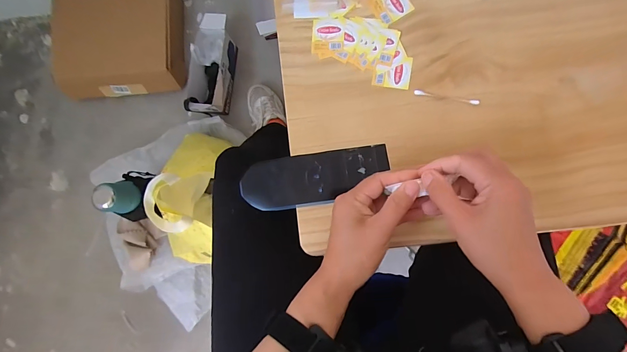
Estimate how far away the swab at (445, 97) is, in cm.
35.8
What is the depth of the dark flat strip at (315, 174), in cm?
37.3
